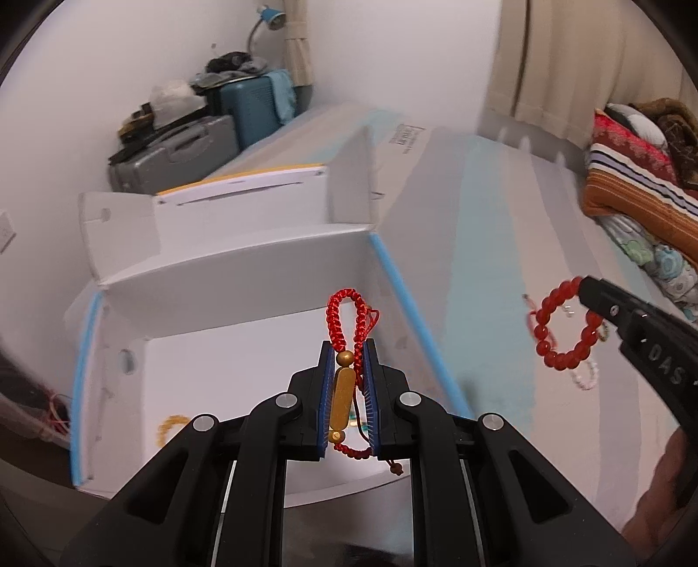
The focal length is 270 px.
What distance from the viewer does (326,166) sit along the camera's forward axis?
47.6cm

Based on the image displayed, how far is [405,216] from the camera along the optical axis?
1.769 ft

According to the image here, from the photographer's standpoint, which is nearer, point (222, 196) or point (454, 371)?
point (454, 371)

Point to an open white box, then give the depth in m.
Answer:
[244,271], 0.281 m

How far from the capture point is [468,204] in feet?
1.965

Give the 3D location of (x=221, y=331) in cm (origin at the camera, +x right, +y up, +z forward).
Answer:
(-17.0, -5.9, 33.1)

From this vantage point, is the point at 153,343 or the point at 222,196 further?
the point at 222,196

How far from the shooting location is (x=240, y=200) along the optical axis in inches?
17.69

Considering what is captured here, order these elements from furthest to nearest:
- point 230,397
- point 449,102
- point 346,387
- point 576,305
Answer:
point 449,102
point 576,305
point 230,397
point 346,387

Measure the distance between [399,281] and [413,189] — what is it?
1.556ft

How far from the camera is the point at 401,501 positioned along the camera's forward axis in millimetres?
207

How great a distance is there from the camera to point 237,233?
465 millimetres

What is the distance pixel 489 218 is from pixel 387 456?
634 millimetres

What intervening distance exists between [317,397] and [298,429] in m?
0.015

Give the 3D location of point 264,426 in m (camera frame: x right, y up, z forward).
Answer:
(-0.023, -0.038, 0.063)

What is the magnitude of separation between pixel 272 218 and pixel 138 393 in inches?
14.71

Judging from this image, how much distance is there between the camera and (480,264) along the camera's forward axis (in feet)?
1.454

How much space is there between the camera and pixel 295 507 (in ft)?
0.664
